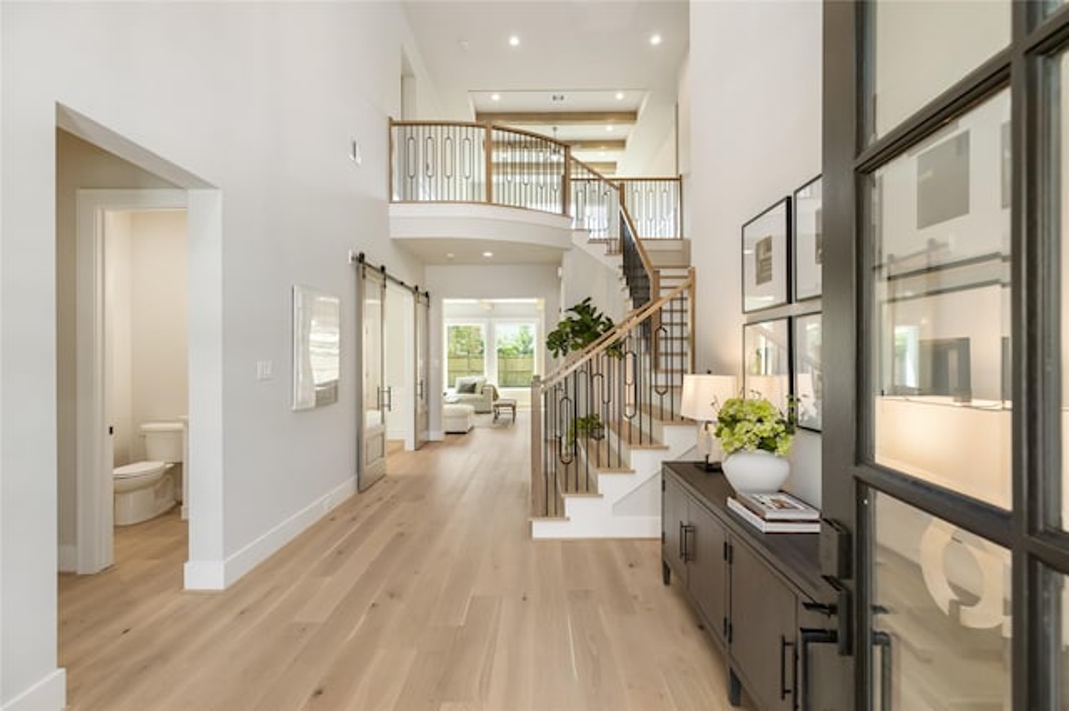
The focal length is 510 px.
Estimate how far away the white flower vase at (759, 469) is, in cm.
218.2
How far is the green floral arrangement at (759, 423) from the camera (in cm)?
221.5
